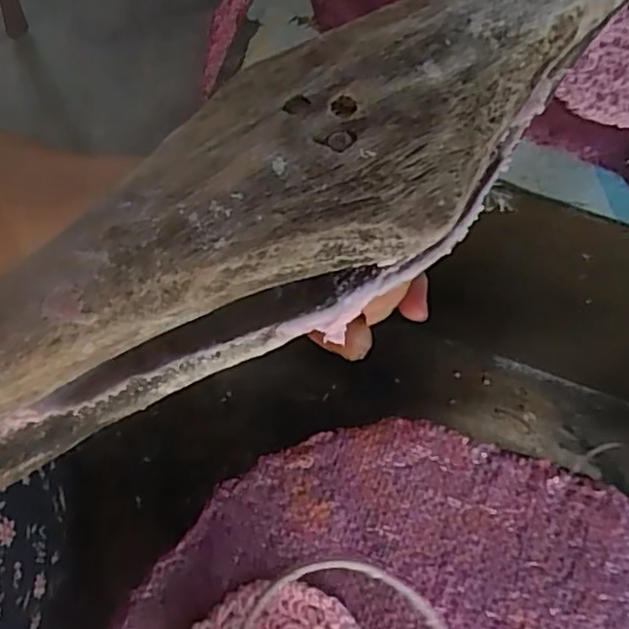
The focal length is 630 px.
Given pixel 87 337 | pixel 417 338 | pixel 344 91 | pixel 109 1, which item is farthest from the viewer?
pixel 109 1

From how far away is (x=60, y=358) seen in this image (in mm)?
136

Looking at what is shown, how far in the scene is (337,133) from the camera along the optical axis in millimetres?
155

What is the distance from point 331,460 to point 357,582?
0.05 metres

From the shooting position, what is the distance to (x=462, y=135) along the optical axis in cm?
16.0

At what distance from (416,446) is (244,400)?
0.754 feet

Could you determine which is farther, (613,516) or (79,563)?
(79,563)

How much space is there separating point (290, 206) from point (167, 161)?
3.3 cm

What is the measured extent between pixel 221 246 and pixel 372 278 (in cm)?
4.6

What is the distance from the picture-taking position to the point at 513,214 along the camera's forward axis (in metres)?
0.36

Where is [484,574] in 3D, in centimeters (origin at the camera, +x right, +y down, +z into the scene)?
(7.4, 11.7, 32.5)

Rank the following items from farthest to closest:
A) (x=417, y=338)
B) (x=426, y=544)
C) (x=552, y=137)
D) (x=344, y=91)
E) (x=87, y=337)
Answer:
(x=417, y=338), (x=552, y=137), (x=426, y=544), (x=344, y=91), (x=87, y=337)

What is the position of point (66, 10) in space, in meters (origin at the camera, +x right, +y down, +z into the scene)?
(-0.674, -0.833, 1.562)

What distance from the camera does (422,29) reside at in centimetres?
16.7

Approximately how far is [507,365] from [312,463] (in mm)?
312

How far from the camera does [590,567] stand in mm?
332

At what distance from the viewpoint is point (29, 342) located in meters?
0.13

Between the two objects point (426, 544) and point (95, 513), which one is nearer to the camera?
point (426, 544)

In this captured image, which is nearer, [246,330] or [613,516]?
[246,330]

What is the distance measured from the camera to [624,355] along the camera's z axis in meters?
0.51

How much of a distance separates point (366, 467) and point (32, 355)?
21.7 cm

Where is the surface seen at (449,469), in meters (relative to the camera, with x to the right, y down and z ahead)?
(0.061, 0.072, 0.332)

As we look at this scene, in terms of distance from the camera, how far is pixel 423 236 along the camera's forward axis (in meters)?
0.16
